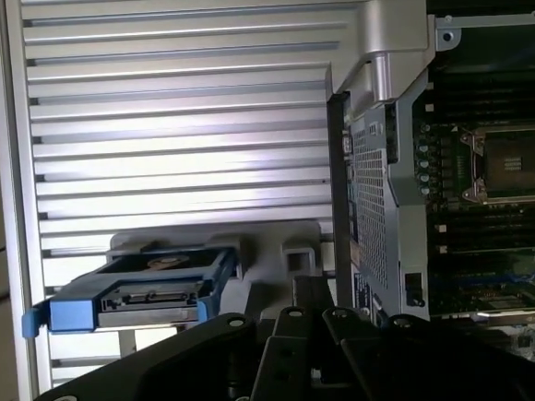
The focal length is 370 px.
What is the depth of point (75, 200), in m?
0.378
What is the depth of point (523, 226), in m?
0.358
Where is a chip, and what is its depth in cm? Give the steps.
Position in the image: (514, 154)
Opposite edges: (514, 132), (514, 192)
Size in pixels = 192 - 132 = 60 px
Real size ~ 5.9 cm
Distance = focal length * real size / size in pixels = 370 * 5.9 / 60 = 36.4 cm
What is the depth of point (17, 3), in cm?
37.1
